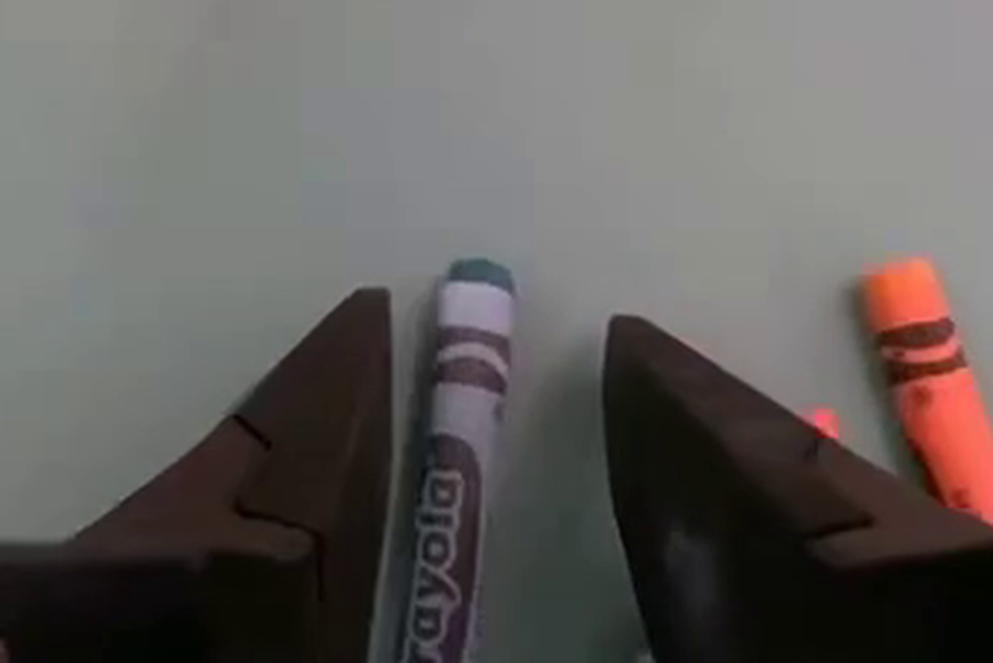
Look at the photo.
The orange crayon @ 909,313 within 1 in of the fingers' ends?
Nope.
